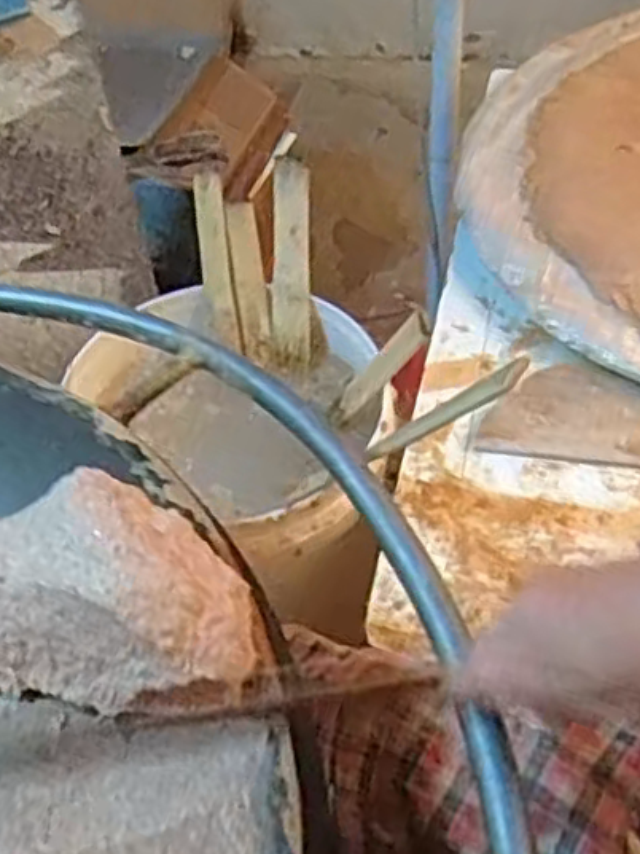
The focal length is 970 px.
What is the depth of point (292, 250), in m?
0.892
